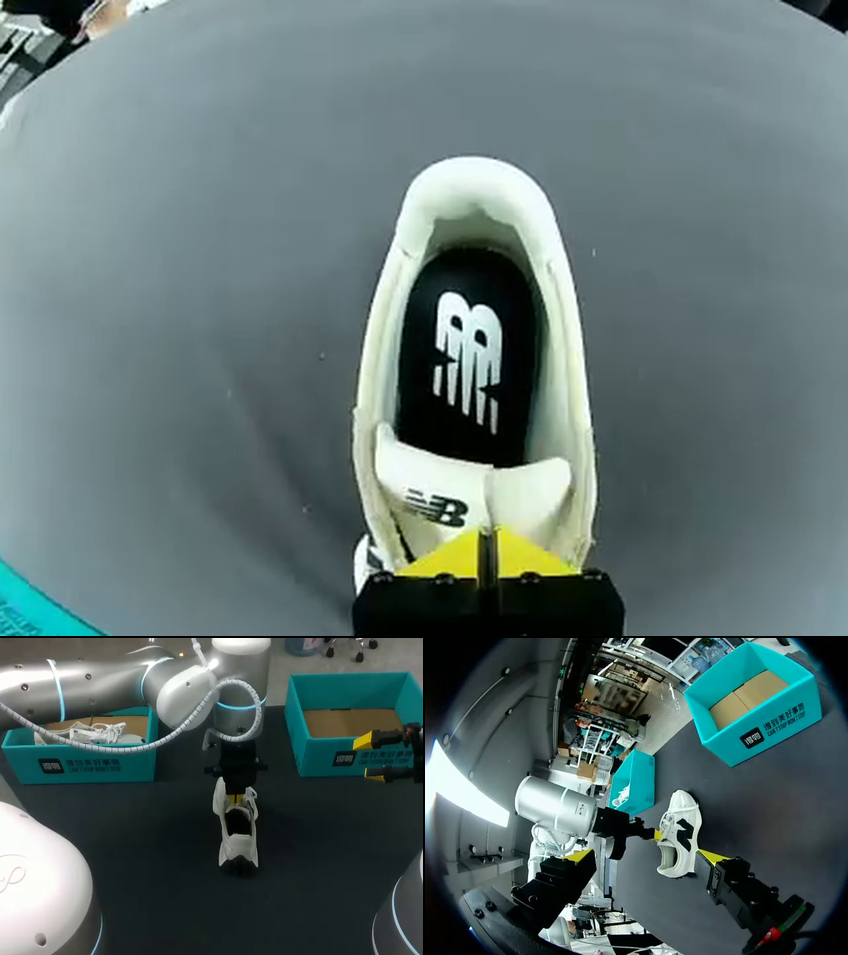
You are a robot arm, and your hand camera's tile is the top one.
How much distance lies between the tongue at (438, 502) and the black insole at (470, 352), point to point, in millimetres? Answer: Roughly 79 mm in a straight line.
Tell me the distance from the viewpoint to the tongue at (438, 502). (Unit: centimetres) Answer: It's about 11.9 cm away.
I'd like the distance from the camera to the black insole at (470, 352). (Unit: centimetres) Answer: 18.7 cm, roughly.
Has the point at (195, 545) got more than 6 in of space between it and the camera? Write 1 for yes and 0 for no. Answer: 1
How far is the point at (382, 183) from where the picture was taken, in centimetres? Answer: I'd say 25.3 cm.
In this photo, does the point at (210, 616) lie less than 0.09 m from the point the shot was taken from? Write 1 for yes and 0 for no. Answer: 0
